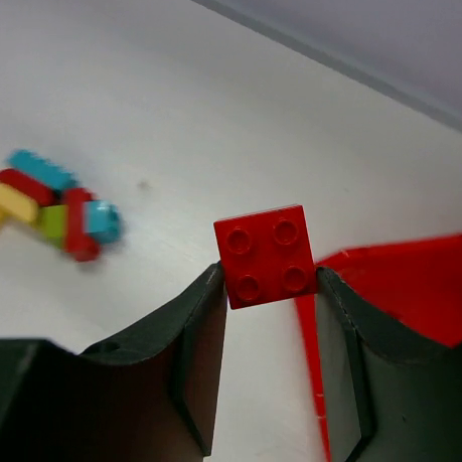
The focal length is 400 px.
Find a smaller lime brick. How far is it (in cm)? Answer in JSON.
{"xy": [53, 215], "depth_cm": 36.0}
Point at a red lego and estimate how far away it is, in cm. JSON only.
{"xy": [266, 253], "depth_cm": 13.5}
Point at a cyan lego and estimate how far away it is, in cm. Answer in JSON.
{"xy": [55, 177], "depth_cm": 37.4}
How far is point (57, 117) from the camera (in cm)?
43.9
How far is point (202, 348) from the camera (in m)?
0.097
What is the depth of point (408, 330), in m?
0.085
